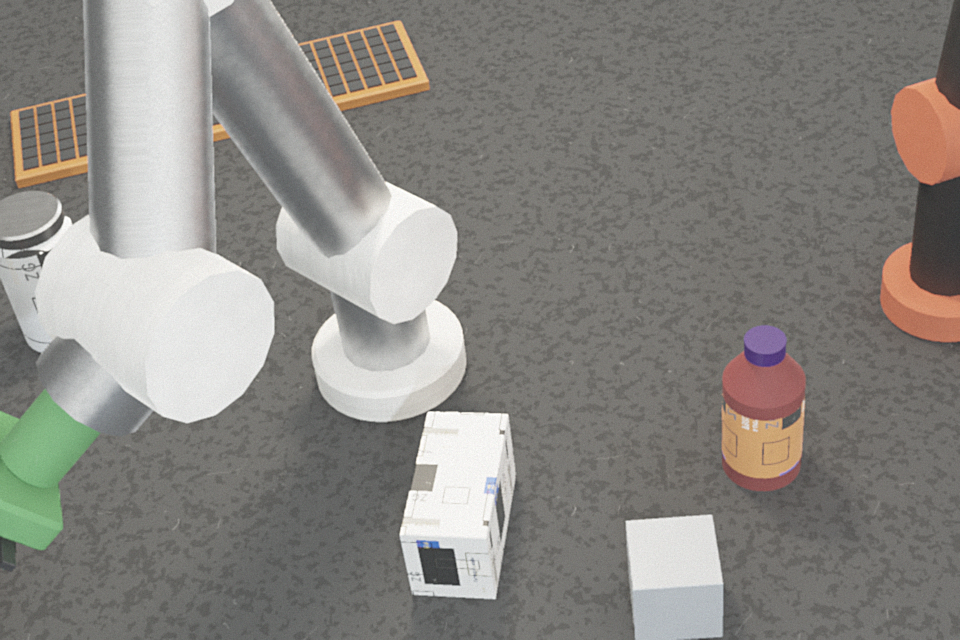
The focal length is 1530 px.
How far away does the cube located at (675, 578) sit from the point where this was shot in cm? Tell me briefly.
Depth: 103.6cm.
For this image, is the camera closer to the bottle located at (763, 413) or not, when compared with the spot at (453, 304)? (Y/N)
Y
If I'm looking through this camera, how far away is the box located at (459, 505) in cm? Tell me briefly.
Close to 109.1cm.
